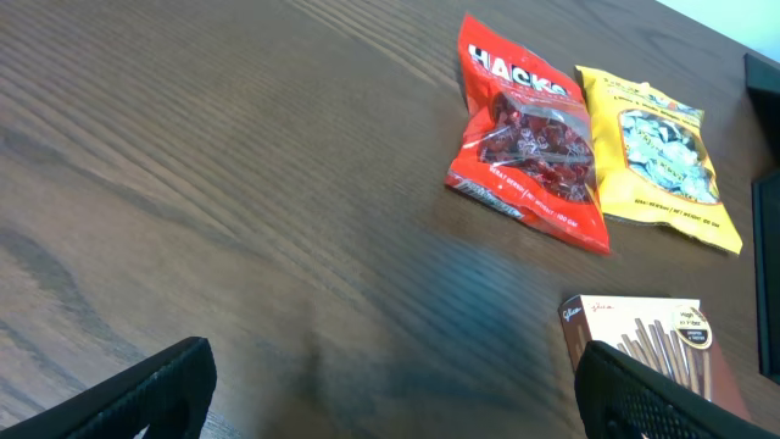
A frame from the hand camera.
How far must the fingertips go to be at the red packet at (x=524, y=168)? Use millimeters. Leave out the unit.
164
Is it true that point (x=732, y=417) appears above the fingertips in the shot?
no
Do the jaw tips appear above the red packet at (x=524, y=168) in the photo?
no
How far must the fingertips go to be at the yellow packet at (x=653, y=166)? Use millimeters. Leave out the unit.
257
